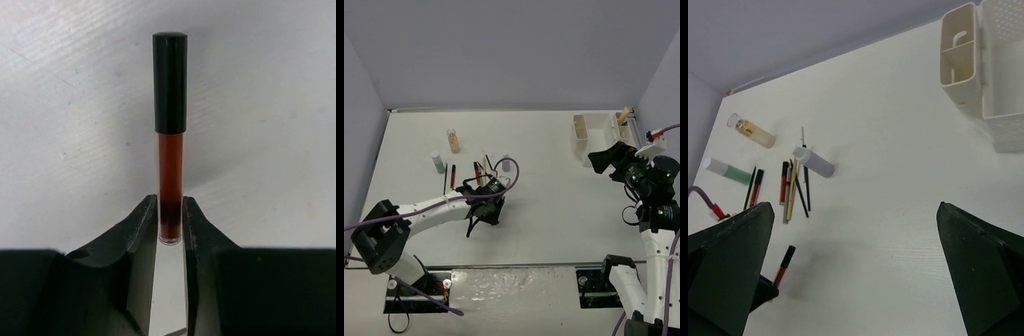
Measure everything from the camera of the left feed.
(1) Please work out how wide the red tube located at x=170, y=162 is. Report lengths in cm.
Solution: 1.1 cm
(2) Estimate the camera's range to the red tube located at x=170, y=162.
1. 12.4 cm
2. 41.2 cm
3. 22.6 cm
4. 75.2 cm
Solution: 1.
